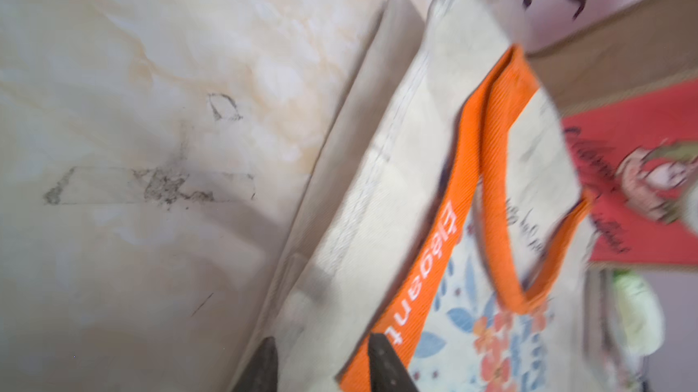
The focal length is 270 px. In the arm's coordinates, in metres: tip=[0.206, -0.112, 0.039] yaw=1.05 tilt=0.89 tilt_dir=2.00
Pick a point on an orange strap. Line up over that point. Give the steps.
Orange strap: at (494, 106)
Spot straight below the gripper: (319, 353)
Error right in the image ≈ 0.125 m
Error up in the image ≈ 0.120 m
Image right, in the arm's axes = (cos(yaw), sin(yaw)) = (cos(1.05), sin(1.05)) = (0.498, 0.867)
Image up, in the arm's axes = (-sin(yaw), cos(yaw)) = (-0.867, 0.498)
Move = error right × image right + error up × image up = 0.125 × (0.498, 0.867) + 0.120 × (-0.867, 0.498) = (-0.042, 0.168) m
Goal = tip + move = (0.206, -0.112) + (-0.042, 0.168) = (0.164, 0.056) m
Length of the move = √((-0.042)² + 0.168²) = 0.173 m
Already lined up (within 0.02 m)? 0.173 ≥ 0.02, so no
